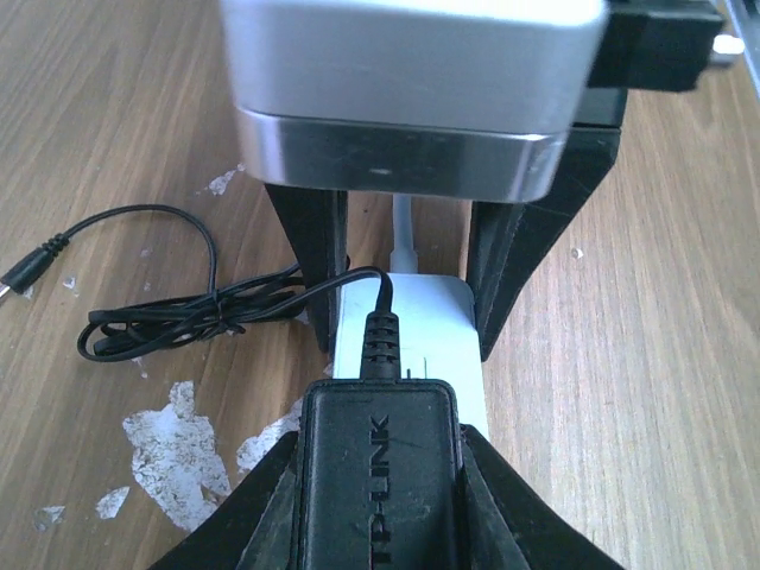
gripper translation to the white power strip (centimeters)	right: 2, then up: 0, then forward: 6
